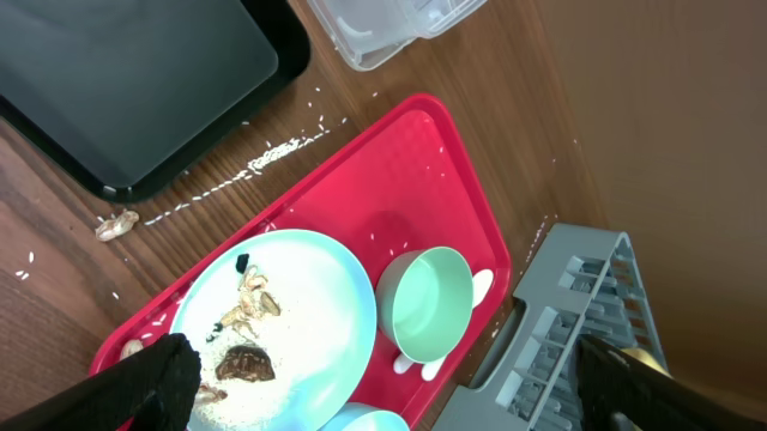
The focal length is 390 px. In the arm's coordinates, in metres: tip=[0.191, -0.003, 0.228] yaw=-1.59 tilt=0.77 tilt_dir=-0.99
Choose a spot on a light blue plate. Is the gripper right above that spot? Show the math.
Light blue plate: pixel (305, 261)
Where the gripper would land: (176, 246)
Gap right in the image ≈ 0.099 m
Gap up in the image ≈ -0.019 m
Image right, in the arm's axes = (cos(yaw), sin(yaw)) = (cos(-1.59), sin(-1.59)) = (-0.019, -1.000)
Image up, in the arm's axes = (-sin(yaw), cos(yaw)) = (1.000, -0.019)
Move = gap right × image right + gap up × image up = 0.099 × (-0.019, -1.000) + (-0.019) × (1.000, -0.019) = (-0.021, -0.099) m
New position = tip + move = (0.191, -0.003) + (-0.021, -0.099) = (0.170, -0.102) m
Length of the move = √((-0.021)² + (-0.099)²) = 0.101 m
Lined up (within 0.02 m)? 0.101 ≥ 0.02, so no
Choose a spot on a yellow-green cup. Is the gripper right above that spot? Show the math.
Yellow-green cup: pixel (424, 291)
Where the gripper would land: (176, 246)
Gap right in the image ≈ 0.243 m
Gap up in the image ≈ -0.065 m
Image right, in the arm's axes = (cos(yaw), sin(yaw)) = (cos(-1.59), sin(-1.59)) = (-0.019, -1.000)
Image up, in the arm's axes = (-sin(yaw), cos(yaw)) = (1.000, -0.019)
Move = gap right × image right + gap up × image up = 0.243 × (-0.019, -1.000) + (-0.065) × (1.000, -0.019) = (-0.070, -0.242) m
New position = tip + move = (0.191, -0.003) + (-0.070, -0.242) = (0.121, -0.245) m
Length of the move = √((-0.070)² + (-0.242)²) = 0.252 m
Lined up (within 0.02 m)? 0.252 ≥ 0.02, so no
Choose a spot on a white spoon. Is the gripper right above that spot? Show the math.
White spoon: pixel (483, 277)
Where the gripper would land: (176, 246)
Gap right in the image ≈ 0.350 m
Gap up in the image ≈ -0.063 m
Image right, in the arm's axes = (cos(yaw), sin(yaw)) = (cos(-1.59), sin(-1.59)) = (-0.019, -1.000)
Image up, in the arm's axes = (-sin(yaw), cos(yaw)) = (1.000, -0.019)
Move = gap right × image right + gap up × image up = 0.350 × (-0.019, -1.000) + (-0.063) × (1.000, -0.019) = (-0.070, -0.349) m
New position = tip + move = (0.191, -0.003) + (-0.070, -0.349) = (0.121, -0.352) m
Length of the move = √((-0.070)² + (-0.349)²) = 0.356 m
Lined up (within 0.02 m)? 0.356 ≥ 0.02, so no
